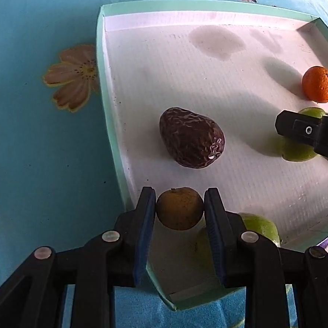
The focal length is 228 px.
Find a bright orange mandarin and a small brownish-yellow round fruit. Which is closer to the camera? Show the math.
Bright orange mandarin: at (318, 83), depth ≈ 18.6 cm
Small brownish-yellow round fruit: at (179, 207), depth ≈ 11.5 cm
Comparison: 11.5 < 18.6
Closer to the camera: small brownish-yellow round fruit
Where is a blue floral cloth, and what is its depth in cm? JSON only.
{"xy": [7, 132], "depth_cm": 14.2}
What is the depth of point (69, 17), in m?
0.202
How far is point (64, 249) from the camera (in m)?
0.118
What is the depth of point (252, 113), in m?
0.186
